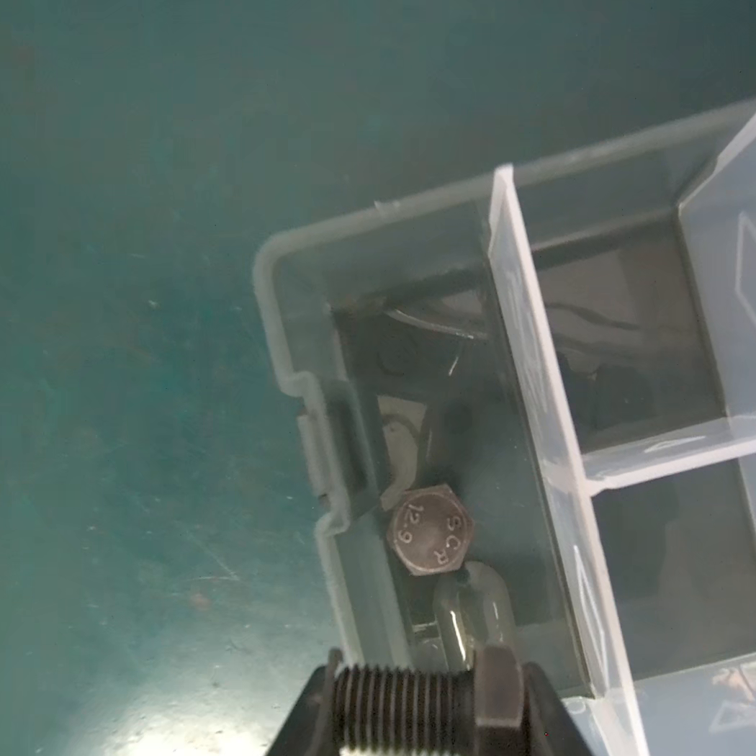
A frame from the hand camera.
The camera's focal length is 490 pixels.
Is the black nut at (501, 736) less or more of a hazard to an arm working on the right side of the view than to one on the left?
more
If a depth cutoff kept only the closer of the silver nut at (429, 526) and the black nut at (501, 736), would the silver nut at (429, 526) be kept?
no
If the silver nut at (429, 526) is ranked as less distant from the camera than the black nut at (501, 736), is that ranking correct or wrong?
wrong
